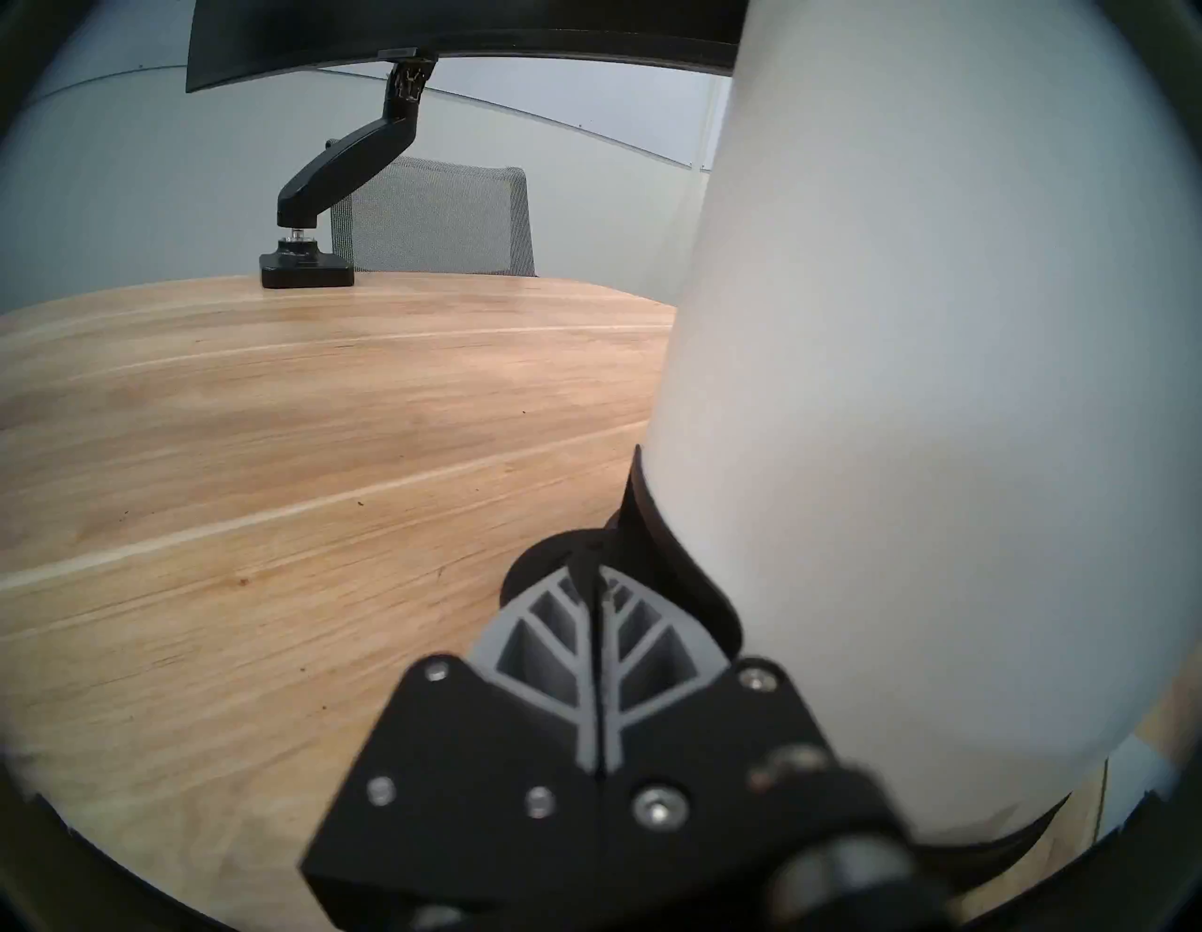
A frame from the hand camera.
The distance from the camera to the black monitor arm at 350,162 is 48.3 centimeters.
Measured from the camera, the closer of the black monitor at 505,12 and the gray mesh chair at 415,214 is the black monitor.
